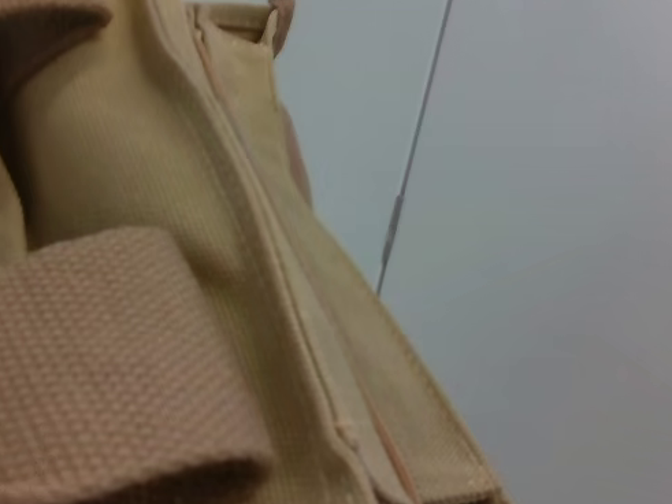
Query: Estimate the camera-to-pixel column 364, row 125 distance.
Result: 22.6in
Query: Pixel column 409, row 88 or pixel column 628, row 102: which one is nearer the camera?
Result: Pixel column 628, row 102
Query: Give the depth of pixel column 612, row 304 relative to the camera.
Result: 18.4in
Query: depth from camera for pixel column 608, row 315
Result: 18.5in
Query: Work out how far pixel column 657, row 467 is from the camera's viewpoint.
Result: 17.7in
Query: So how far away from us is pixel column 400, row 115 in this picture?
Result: 21.9in
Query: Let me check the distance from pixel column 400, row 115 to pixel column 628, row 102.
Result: 5.9in
